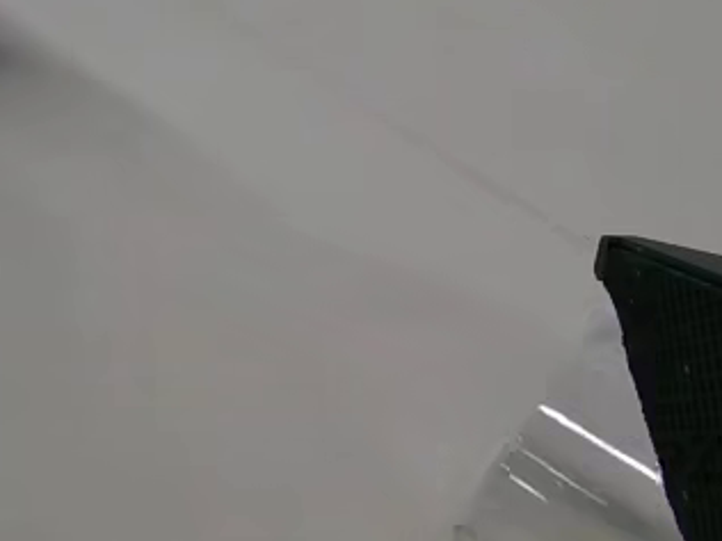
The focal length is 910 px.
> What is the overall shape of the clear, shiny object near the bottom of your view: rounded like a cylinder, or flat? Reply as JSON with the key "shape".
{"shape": "rounded like a cylinder"}
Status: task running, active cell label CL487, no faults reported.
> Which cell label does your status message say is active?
CL487
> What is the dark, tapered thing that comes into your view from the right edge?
It looks like a finger of my own gripper.
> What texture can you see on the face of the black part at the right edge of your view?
It has a fine grid of small ridges.
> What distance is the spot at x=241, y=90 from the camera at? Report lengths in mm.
335 millimetres
